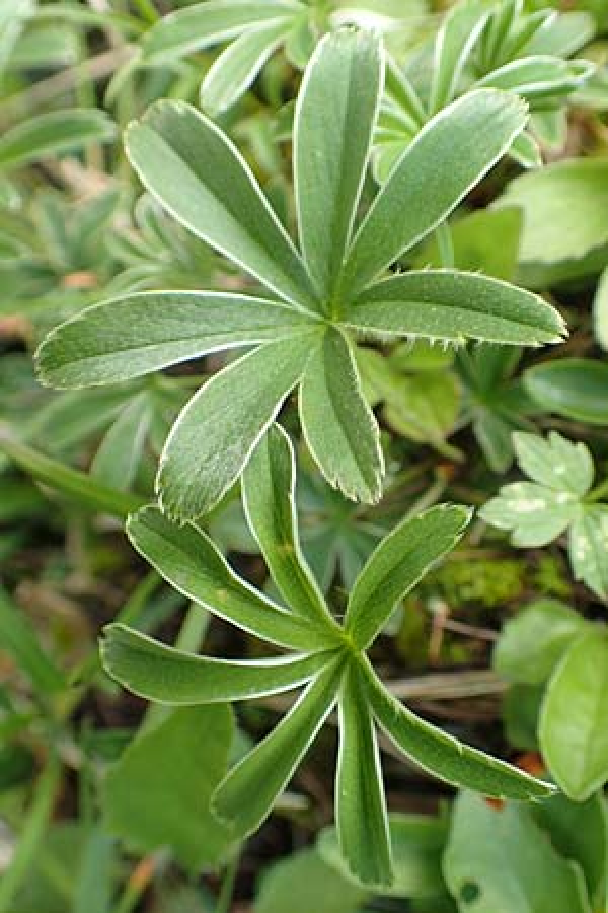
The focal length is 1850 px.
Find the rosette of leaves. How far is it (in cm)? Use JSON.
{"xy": [302, 276], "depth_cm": 17.0}
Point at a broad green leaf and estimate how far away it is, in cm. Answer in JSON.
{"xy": [157, 333], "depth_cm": 16.4}
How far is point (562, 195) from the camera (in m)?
0.20
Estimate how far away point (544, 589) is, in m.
0.21
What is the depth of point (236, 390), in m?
0.16
